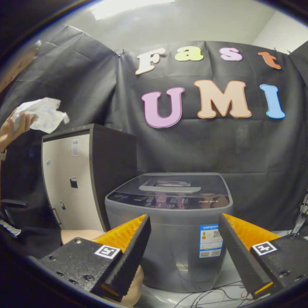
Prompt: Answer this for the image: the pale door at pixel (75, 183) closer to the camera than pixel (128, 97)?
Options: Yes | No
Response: Yes

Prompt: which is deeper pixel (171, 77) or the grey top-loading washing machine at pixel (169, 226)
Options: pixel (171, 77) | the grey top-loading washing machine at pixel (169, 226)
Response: pixel (171, 77)

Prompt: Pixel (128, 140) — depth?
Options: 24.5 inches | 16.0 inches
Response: 24.5 inches

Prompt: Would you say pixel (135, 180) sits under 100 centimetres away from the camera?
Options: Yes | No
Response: Yes

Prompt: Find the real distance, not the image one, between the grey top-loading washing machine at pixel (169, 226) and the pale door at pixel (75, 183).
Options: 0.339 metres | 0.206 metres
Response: 0.339 metres

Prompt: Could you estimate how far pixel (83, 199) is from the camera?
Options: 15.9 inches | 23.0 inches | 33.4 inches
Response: 15.9 inches

